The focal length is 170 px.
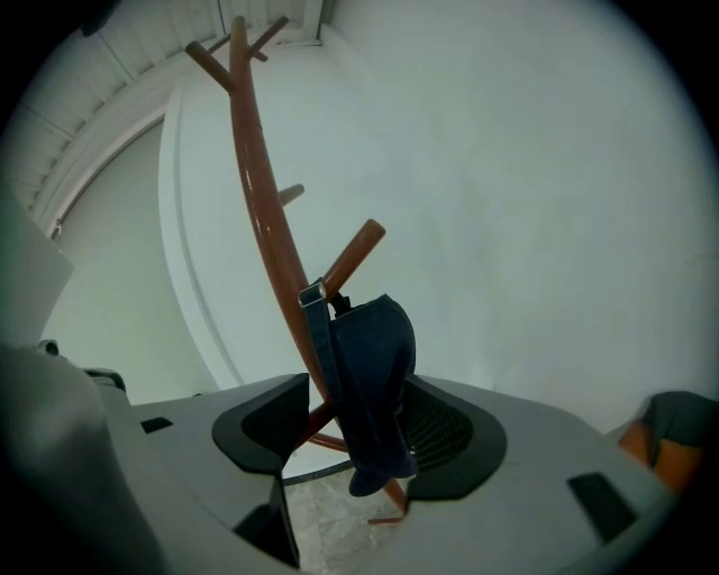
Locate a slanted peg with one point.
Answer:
[357, 253]

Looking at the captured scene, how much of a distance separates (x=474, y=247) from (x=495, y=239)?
7.0 centimetres

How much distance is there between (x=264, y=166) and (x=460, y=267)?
0.564m

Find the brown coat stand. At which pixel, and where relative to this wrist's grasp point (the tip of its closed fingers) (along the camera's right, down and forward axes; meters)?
[267,242], offset (-0.075, -0.095, 0.032)

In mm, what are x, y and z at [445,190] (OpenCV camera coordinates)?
(274, -314, 465)

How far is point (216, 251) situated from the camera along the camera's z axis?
49.7 centimetres

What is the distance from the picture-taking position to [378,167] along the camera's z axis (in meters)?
0.520

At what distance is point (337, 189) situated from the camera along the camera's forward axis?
548mm

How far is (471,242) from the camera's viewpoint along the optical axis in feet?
1.532

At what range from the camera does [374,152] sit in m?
0.511

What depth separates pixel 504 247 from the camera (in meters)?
0.400

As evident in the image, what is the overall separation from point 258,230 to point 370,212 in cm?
48.0

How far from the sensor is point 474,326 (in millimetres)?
525

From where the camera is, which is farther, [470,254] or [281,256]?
[470,254]

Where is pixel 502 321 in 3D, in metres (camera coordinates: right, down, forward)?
(0.482, 0.112, 0.468)

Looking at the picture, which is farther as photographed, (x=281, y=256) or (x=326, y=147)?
(x=326, y=147)

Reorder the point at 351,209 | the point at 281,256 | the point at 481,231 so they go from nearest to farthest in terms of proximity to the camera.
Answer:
1. the point at 281,256
2. the point at 481,231
3. the point at 351,209

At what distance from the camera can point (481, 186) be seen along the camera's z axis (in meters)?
0.379

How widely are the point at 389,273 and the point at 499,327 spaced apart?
16.92 inches
